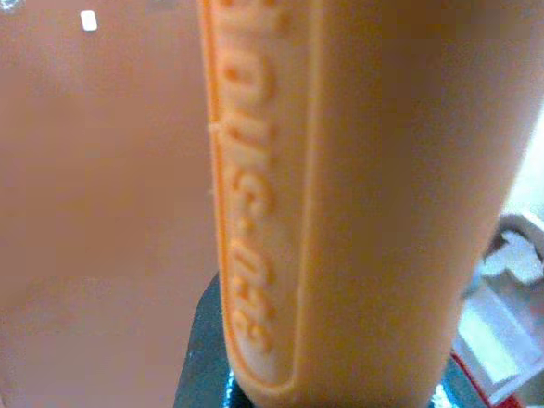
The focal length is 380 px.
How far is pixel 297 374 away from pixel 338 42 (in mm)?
51

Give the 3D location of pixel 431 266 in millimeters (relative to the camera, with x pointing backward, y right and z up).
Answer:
(-56, 24, -9)

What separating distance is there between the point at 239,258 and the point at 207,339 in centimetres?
2.3

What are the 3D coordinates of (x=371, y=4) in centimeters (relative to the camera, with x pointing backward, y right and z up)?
(-4.3, 1.2, 2.3)

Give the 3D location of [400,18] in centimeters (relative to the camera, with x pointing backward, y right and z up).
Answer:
(-4.3, 1.5, 2.2)

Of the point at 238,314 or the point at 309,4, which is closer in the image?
the point at 309,4

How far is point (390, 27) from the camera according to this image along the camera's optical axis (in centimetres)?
4.4

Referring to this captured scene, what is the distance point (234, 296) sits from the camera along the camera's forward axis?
0.213 ft

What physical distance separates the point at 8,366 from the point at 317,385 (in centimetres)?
104.5

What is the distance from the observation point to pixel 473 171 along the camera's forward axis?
0.051 metres

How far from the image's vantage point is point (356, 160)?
0.050 metres

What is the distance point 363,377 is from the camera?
61 mm

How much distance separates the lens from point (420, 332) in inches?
2.33

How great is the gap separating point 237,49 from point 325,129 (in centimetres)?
1.6

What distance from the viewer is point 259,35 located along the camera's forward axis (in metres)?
0.048

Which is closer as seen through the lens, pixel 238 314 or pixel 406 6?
pixel 406 6

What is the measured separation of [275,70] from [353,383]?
0.050 meters

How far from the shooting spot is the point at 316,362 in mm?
61

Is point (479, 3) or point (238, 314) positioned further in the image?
point (238, 314)

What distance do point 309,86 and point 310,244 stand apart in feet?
0.073

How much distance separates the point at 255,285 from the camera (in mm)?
61
